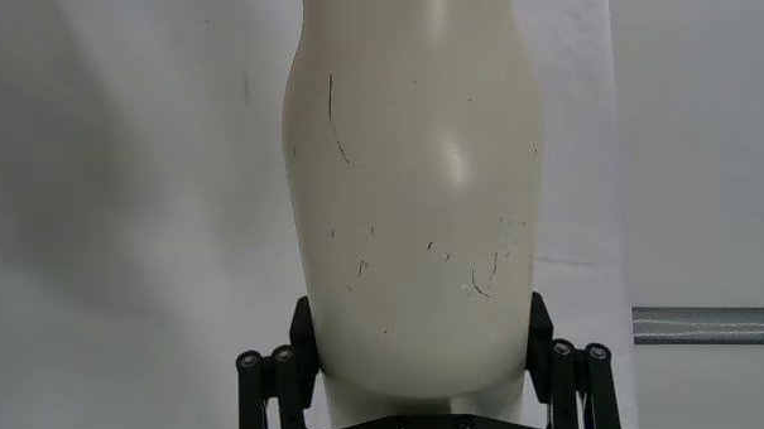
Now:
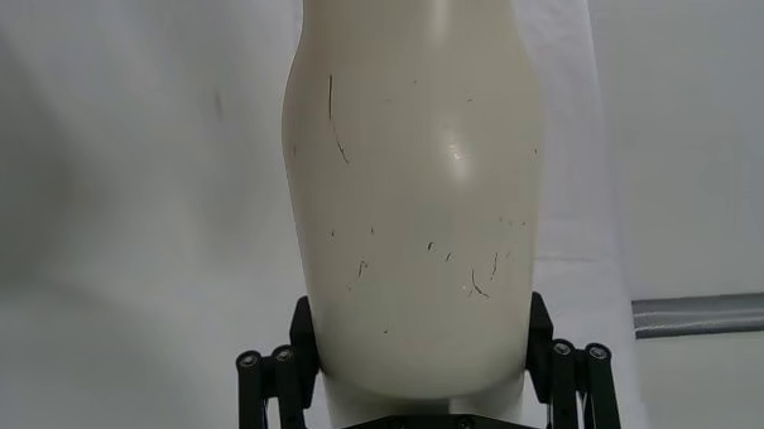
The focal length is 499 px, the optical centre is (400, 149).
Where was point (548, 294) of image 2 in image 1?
[549, 296]
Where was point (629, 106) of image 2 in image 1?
[641, 113]
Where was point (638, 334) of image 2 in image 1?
[636, 340]
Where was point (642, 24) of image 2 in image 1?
[659, 32]
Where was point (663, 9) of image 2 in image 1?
[681, 18]
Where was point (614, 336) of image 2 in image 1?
[618, 341]
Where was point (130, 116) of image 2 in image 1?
[167, 101]
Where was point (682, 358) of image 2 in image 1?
[679, 366]
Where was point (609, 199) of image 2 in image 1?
[620, 206]
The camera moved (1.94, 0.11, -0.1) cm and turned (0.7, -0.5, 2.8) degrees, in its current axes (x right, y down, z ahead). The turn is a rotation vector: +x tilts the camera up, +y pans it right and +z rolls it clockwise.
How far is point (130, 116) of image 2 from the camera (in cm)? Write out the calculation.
In image 1: (167, 101)
Lens distortion: small
Corrected for the turn = (167, 101) rotated by (-0.7, 0.5, -2.8) degrees = (171, 119)
Disparity in x = 171 - 130 = 41 px
Pixels from centre = 171 - 400 = -229 px
Depth = (focal length * move right - pixels from centre * move ahead) / disparity = (499 * 1.94 - (-229) * (-0.1)) / 41 = (968.06 - 22.9) / 41 = 945.16 / 41 = 23.1 cm
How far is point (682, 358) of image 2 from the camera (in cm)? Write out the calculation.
In image 1: (679, 366)
Lens distortion: small
Corrected for the turn = (679, 366) rotated by (-0.7, 0.5, -2.8) degrees = (697, 360)
Disparity in x = 697 - 682 = 15 px
Pixels from centre = 697 - 400 = 297 px
Depth = (focal length * move right - pixels from centre * move ahead) / disparity = (499 * 1.94 - 297 * (-0.1)) / 15 = (968.06 - (-29.7)) / 15 = 997.76 / 15 = 66.5 cm
